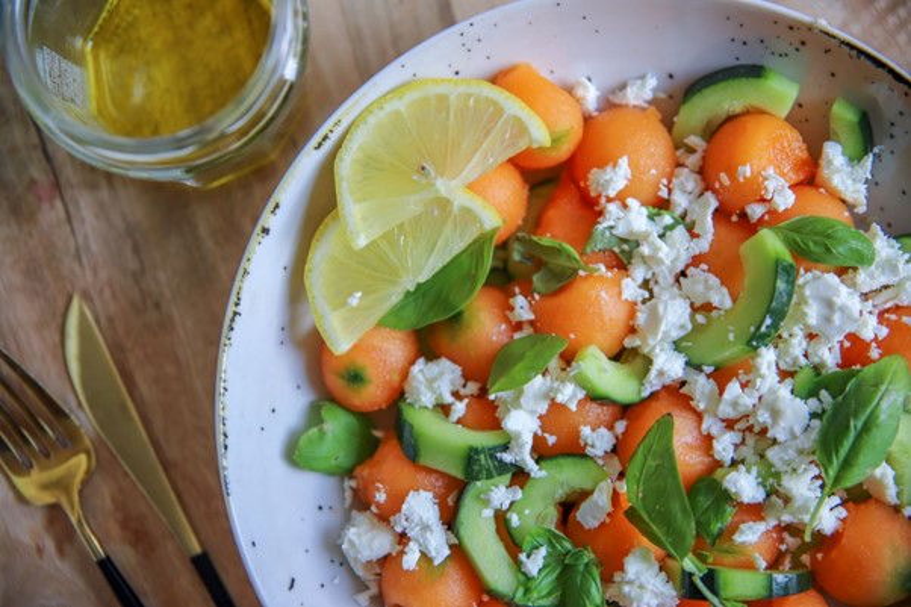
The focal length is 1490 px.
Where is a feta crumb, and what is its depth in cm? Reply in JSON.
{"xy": [366, 548], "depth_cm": 42.3}
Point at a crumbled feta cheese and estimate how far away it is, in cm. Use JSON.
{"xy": [421, 529], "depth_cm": 41.6}
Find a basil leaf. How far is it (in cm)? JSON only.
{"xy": [660, 492], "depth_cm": 38.8}
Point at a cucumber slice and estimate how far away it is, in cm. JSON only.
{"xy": [739, 582], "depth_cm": 40.1}
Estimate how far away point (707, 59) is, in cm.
42.6
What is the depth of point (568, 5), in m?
0.417
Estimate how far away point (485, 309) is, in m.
0.421
